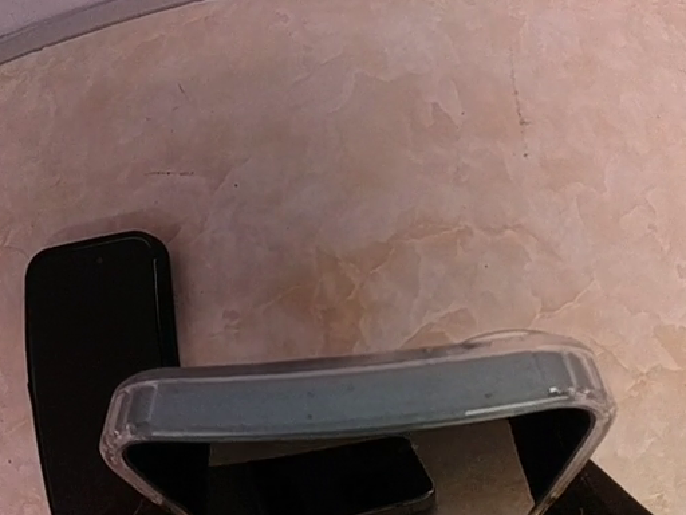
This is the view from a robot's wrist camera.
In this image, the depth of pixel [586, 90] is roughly nineteen centimetres.
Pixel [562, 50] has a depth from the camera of nineteen centimetres.
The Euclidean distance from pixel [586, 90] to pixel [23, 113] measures thirty centimetres.
